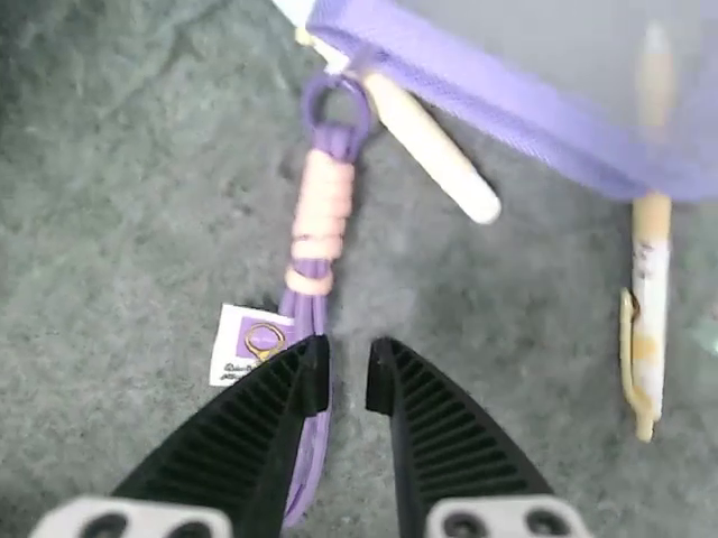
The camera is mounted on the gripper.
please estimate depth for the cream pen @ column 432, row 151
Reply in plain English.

It's 16.4 centimetres away.

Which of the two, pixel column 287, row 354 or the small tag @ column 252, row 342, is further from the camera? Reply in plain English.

That would be the small tag @ column 252, row 342.

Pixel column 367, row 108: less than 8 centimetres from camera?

No

